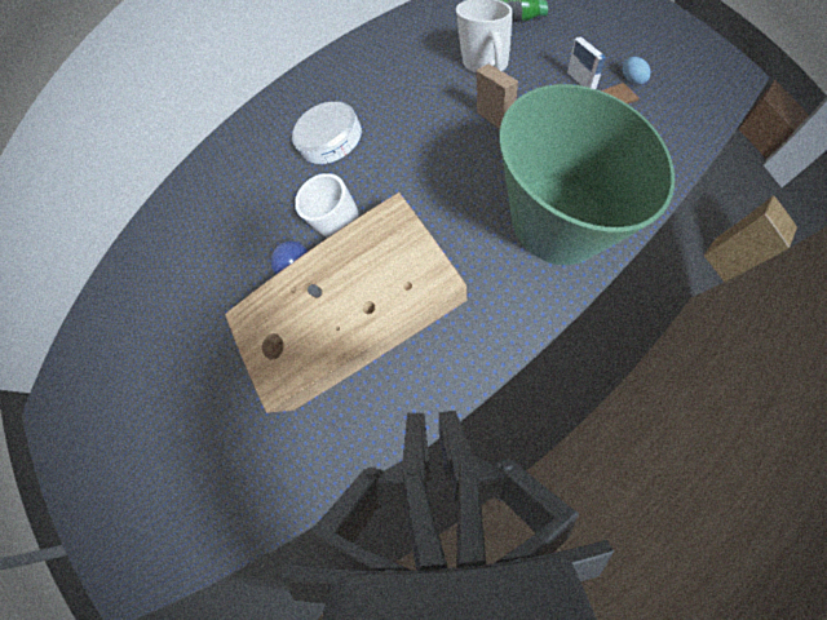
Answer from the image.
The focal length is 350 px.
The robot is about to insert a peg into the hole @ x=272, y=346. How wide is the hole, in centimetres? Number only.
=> 2.5
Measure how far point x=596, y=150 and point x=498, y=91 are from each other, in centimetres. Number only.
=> 12.3
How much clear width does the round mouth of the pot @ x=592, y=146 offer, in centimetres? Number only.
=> 13.7
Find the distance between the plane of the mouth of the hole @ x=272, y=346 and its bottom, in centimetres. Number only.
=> 3.2
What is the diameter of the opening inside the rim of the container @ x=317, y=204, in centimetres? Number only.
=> 4.9
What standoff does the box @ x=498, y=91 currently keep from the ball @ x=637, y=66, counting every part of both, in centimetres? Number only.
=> 20.9
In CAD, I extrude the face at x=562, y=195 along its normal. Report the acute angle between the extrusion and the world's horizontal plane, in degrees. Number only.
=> 90
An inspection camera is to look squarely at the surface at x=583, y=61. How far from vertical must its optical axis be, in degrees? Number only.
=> 90
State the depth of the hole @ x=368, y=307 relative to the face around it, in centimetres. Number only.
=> 1.6
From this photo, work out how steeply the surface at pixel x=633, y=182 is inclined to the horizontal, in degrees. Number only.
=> 81
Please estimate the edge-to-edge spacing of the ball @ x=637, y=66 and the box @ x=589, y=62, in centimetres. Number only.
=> 6.2
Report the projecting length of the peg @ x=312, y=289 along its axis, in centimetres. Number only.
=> 1.0
